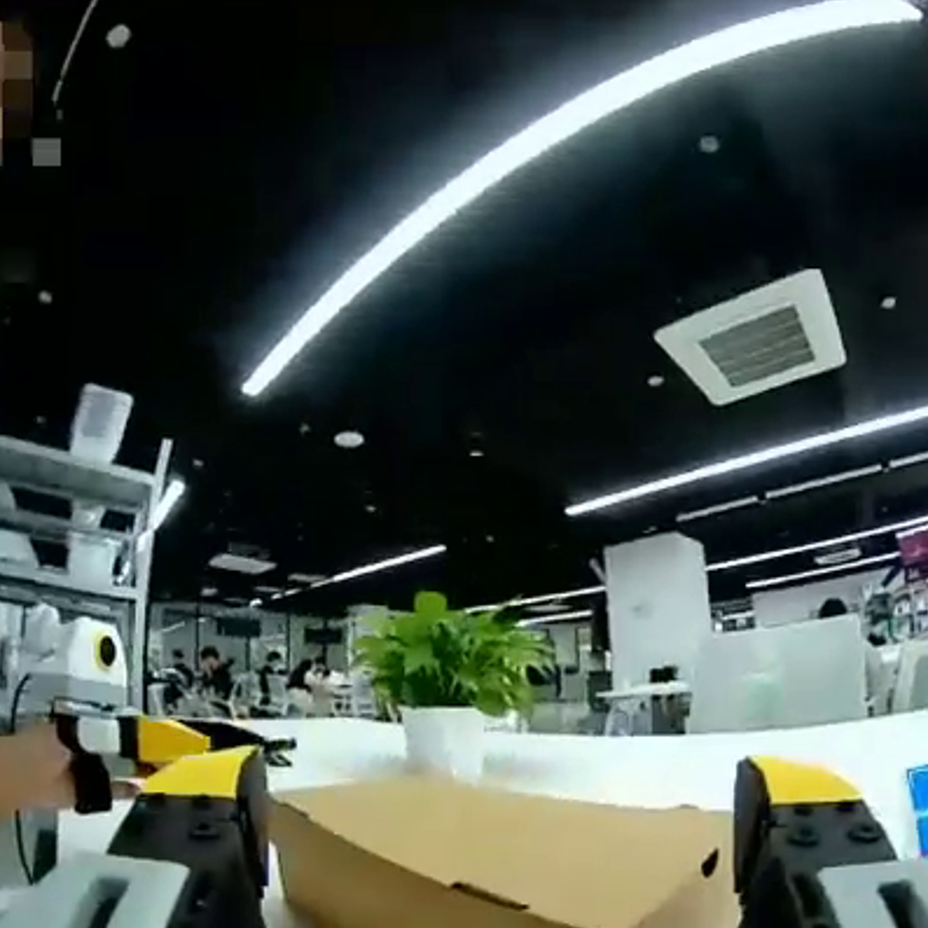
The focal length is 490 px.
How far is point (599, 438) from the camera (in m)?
3.559
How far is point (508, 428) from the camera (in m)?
3.469
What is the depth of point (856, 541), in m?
4.770
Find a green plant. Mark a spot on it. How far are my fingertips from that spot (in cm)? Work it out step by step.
Where the fingertips would meet: pixel (526, 740), depth ≈ 12.8 cm
Green plant: pixel (428, 658), depth ≈ 80.2 cm
Ahead = object depth - fingertip depth = 80.2 - 12.8 = 67.4 cm
Right of the fingertips ≈ -10.6 cm
Down from the fingertips ≈ 14.2 cm
Straight-line distance = sqrt(ahead^2 + right^2 + down^2) = sqrt(67.4^2 + (-10.6)^2 + 14.2^2) = 69.7 cm
